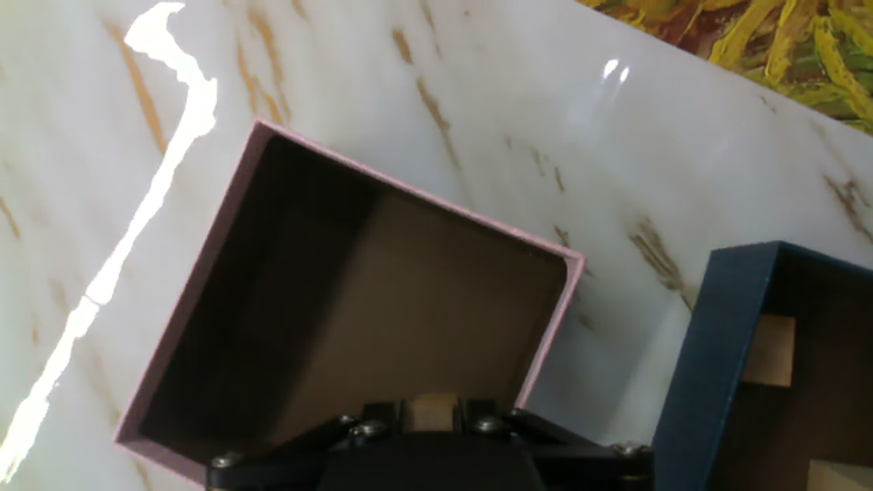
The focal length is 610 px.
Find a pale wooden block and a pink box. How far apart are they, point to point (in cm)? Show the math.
Pale wooden block: at (768, 363), depth ≈ 26.9 cm
Pink box: at (368, 298), depth ≈ 31.4 cm
Offset across the image ≈ 18.0 cm
Depth offset = 31.4 - 26.9 = 4.5 cm
Straight-line distance = √(offset across the image² + depth offset²) = √(18.0² + 4.5²) = 18.6 cm
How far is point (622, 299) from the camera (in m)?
0.307
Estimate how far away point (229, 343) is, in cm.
31.7
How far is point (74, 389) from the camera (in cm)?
32.5
